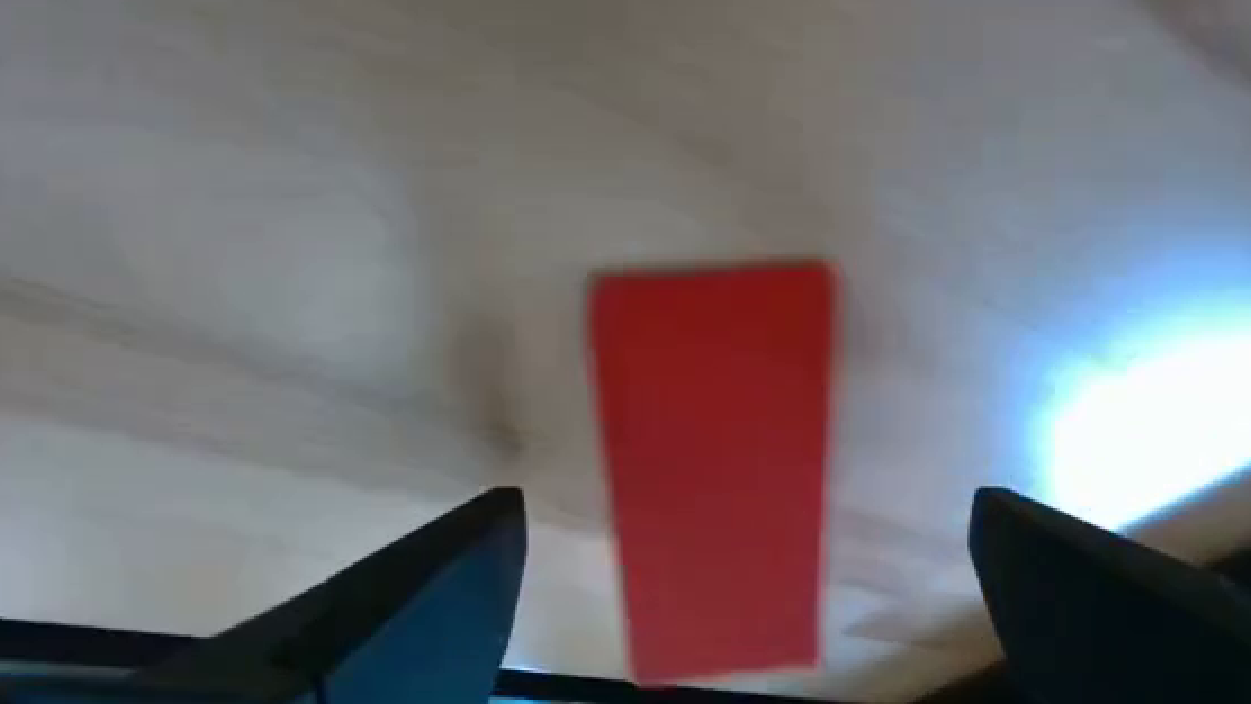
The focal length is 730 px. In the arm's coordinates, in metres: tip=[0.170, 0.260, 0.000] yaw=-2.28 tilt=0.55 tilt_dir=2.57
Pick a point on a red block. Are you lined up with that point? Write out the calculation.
Red block: pixel (714, 462)
Where the gripper would land: (754, 455)
Gap right in the picture ~ -0.007 m
Gap up in the picture ~ -0.001 m
Picture right, in the arm's axes = (cos(yaw), sin(yaw)) = (cos(-2.28), sin(-2.28)) = (-0.651, -0.759)
Picture up, in the arm's axes = (-sin(yaw), cos(yaw)) = (0.759, -0.651)
Move = gap right * picture right + gap up * picture up = -0.007 * (-0.651, -0.759) + (-0.001) * (0.759, -0.651) = (0.004, 0.006) m
New position = tip + move = (0.170, 0.260) + (0.004, 0.006) = (0.174, 0.266) m
Length of the move = sqrt(0.004**2 + 0.006**2) = 0.007 m
Lined up (within 0.02 m)? 0.007 < 0.02, so yes
